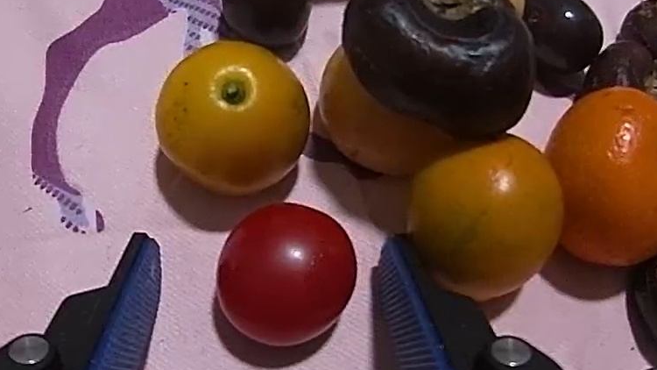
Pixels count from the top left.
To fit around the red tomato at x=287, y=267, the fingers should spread 2.8 centimetres.
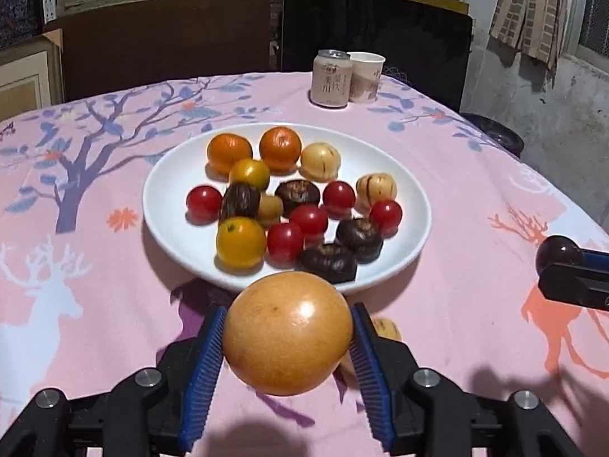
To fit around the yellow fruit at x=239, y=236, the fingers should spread 3.5 centimetres.
